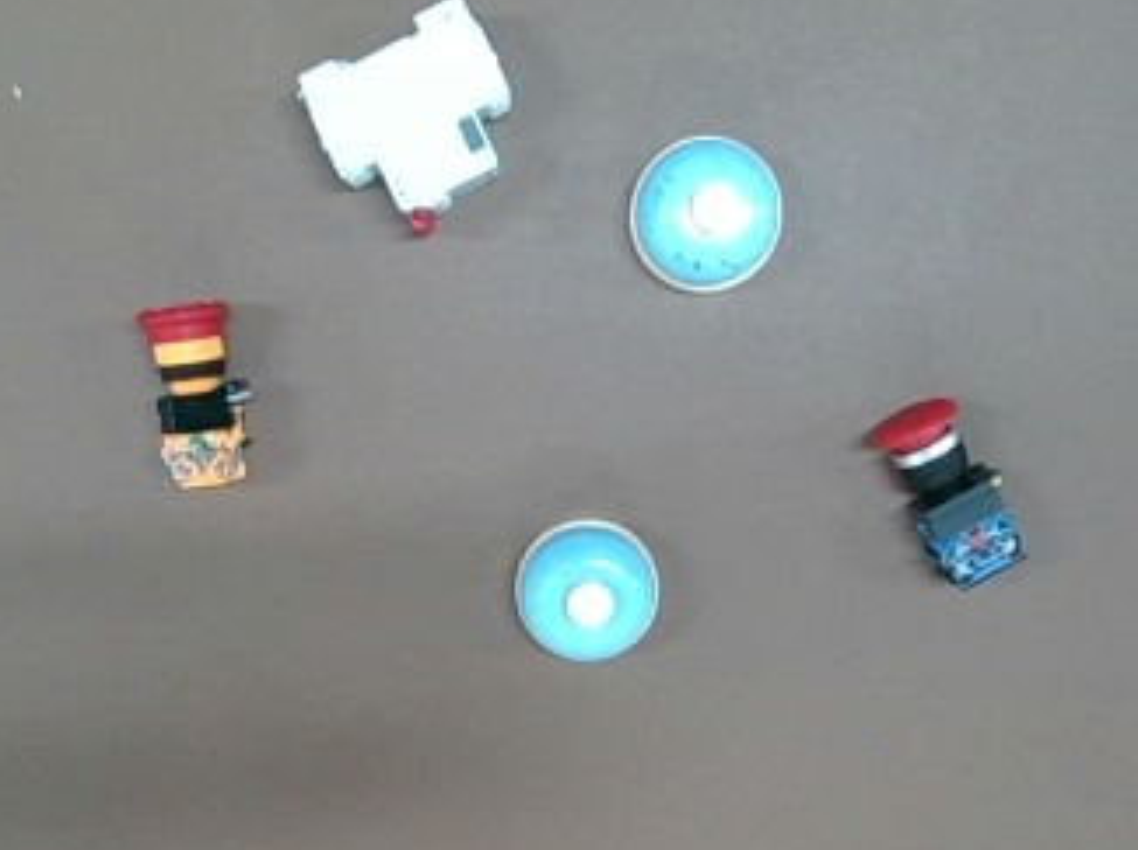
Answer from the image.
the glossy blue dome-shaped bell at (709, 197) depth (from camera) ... 0.545 m
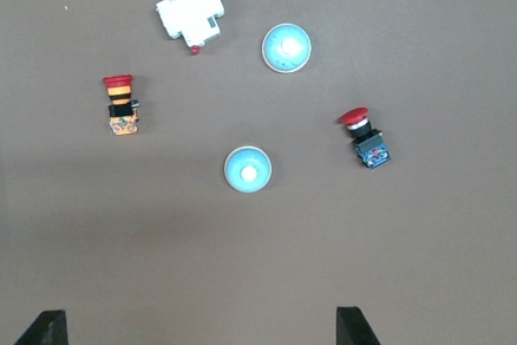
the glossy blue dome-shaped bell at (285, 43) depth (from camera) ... 0.579 m
